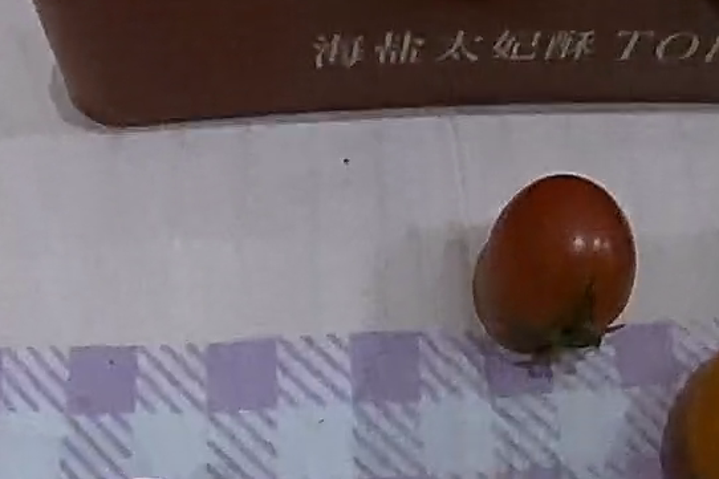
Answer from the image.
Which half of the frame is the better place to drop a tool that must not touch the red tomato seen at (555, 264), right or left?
Left
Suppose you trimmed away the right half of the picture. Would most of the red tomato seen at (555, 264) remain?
No
